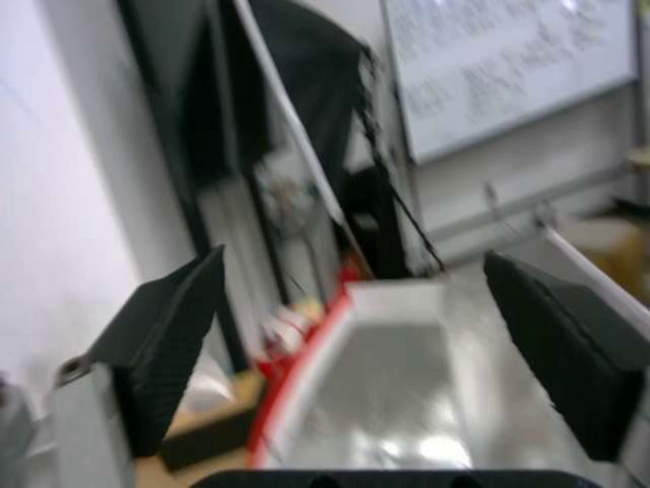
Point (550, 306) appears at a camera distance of 0.09 meters.
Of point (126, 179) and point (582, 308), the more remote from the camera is point (126, 179).
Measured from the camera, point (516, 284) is 0.11 meters away.
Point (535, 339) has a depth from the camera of 0.10 meters.
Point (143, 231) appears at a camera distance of 0.75 meters.
